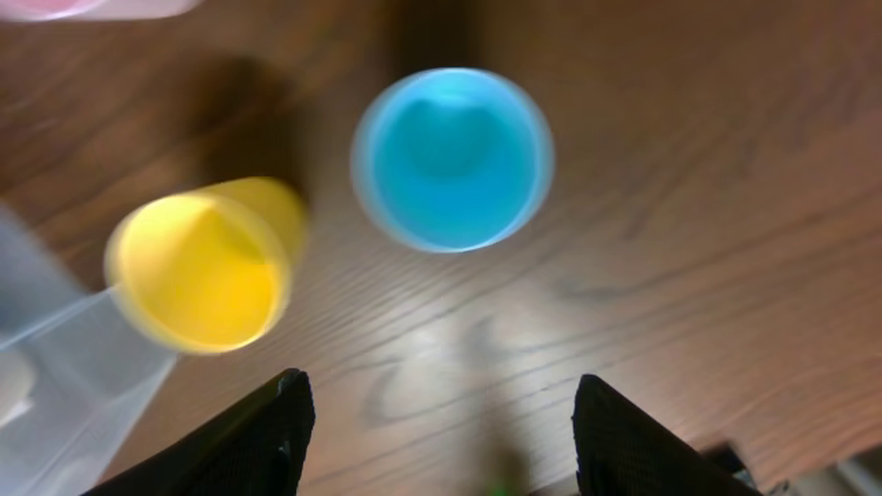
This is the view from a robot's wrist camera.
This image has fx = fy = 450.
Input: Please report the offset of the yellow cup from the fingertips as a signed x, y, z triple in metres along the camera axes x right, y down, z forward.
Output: (-0.130, -0.030, 0.154)
